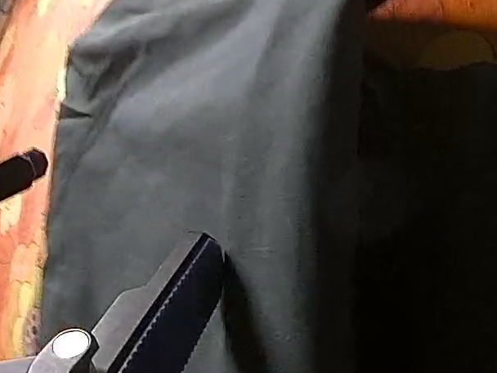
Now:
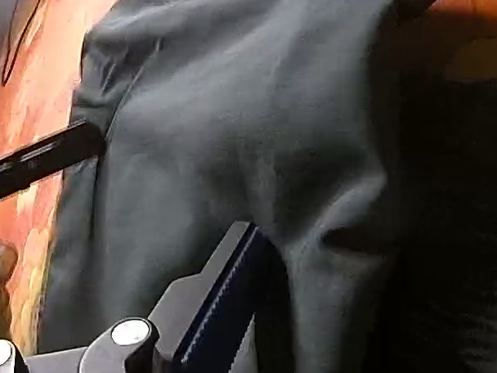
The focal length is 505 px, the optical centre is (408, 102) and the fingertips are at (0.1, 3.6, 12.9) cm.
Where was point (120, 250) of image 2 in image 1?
[118, 255]
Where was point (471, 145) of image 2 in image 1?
[451, 122]
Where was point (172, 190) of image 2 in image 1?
[164, 190]
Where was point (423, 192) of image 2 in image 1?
[408, 165]
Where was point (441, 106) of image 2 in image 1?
[419, 89]
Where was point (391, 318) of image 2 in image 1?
[391, 282]
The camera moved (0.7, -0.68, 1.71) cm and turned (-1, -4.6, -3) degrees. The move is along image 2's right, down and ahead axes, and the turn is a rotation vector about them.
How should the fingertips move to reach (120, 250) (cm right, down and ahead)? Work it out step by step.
In image 1: (118, 255)
Lens distortion: large, but it mostly cancels out here
Without the rotation = (118, 255) rotated by (1, 4.6, 3) degrees = (164, 226)
Parallax in x = 164 - 120 = 44 px
Pixels from centre = 164 - 408 = -244 px
Depth = (focal length · move right - pixels from centre · move ahead) / parallax = (505 · 0.7 - (-244) · 1.71) / 44 = (353.5 - (-417.24)) / 44 = 770.74 / 44 = 17.5 cm
Right of the camera ≈ -11.7 cm
Down from the camera ≈ 6.0 cm
Offset = (right, down, depth) - fingertips = (-11.7, 6.0, 17.5) - (0.1, 3.6, 12.9) = (-11.8, 2.4, 4.6) cm
Between the fingers? no
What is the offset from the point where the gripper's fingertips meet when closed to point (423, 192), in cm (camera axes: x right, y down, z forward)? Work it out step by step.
In image 1: (408, 165)
Lens distortion: small
Without the rotation = (408, 165) rotated by (1, 4.6, 3) degrees = (445, 157)
Parallax in y = 157 - 192 = -35 px
Pixels from centre = 157 - 102 = 55 px
Depth = (focal length · move down - pixels from centre · move ahead) / parallax = (505 · (-0.68) - 55 · 1.71) / (-35) = (-343.4 - 94.05) / (-35) = -437.45 / (-35) = 12.5 cm
Right of the camera = (x - centre x) · depth / focal length = (423 - 408) · 12.5 / 505 = 0.4 cm
Down from the camera = (y - centre y) · depth / focal length = (192 - 102) · 12.5 / 505 = 2.2 cm
Offset = (right, down, depth) - fingertips = (0.4, 2.2, 12.5) - (0.1, 3.6, 12.9) = (0.3, -1.4, -0.4) cm
Between the fingers? maybe
